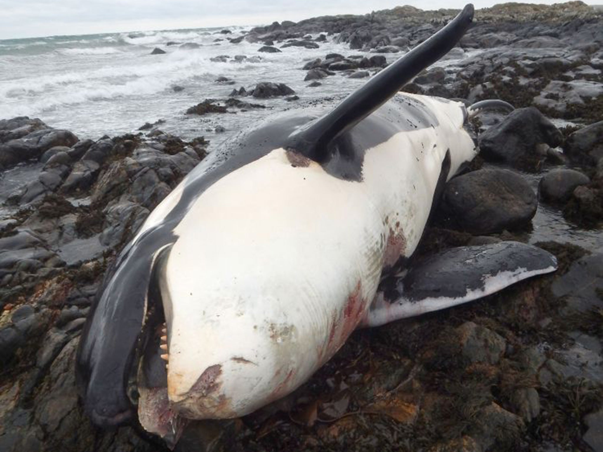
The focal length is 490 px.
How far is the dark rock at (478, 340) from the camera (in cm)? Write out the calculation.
Opposite edges: (459, 342), (506, 342)
Actual size ≈ 29.3 cm
Size in the image = 506 - 459 = 47 px
Depth = focal length · actual size / size in the image = 490 · 29.3 / 47 = 305.5 cm
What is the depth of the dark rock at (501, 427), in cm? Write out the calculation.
Opposite edges: (474, 428), (522, 428)
Actual size ≈ 25.0 cm
Size in the image = 522 - 474 = 48 px
Depth = focal length · actual size / size in the image = 490 · 25.0 / 48 = 255.2 cm
